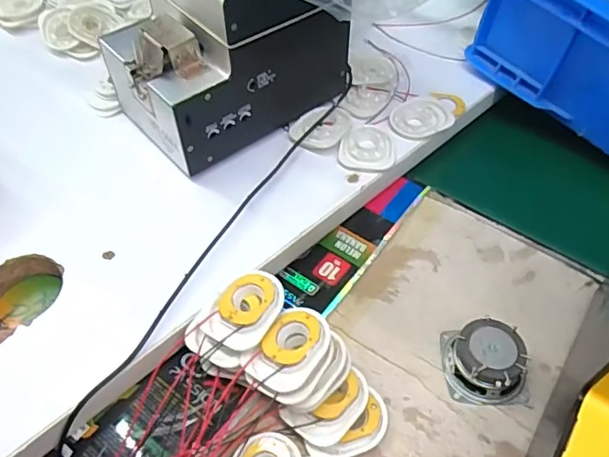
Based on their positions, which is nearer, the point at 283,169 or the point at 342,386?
the point at 342,386

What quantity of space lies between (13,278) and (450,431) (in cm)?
34.3

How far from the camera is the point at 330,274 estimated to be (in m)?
0.422

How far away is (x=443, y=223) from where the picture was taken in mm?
442

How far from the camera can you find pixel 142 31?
40.6cm

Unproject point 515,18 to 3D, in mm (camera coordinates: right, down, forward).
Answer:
(195, -194, 476)

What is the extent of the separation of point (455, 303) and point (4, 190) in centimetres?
39.6

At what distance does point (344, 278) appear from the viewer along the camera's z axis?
0.419 meters

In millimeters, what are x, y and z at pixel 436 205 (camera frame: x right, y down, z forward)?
(117, -21, 456)

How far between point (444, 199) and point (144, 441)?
31.3 centimetres

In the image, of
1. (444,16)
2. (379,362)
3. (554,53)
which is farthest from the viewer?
(444,16)

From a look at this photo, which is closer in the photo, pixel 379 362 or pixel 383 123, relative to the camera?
pixel 379 362

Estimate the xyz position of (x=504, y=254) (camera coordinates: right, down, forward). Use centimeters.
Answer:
(16.4, 2.2, 42.3)

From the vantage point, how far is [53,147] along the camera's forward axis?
491 millimetres

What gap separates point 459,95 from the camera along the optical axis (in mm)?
512

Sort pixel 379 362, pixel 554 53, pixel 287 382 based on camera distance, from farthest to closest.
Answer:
pixel 554 53, pixel 379 362, pixel 287 382

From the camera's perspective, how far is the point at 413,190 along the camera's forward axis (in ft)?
1.553

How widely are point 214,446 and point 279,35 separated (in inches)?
12.00

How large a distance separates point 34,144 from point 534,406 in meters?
0.482

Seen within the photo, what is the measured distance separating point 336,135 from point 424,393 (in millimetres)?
234

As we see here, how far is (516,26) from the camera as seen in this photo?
480mm

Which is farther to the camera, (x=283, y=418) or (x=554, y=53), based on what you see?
(x=554, y=53)

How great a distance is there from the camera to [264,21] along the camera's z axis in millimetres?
389
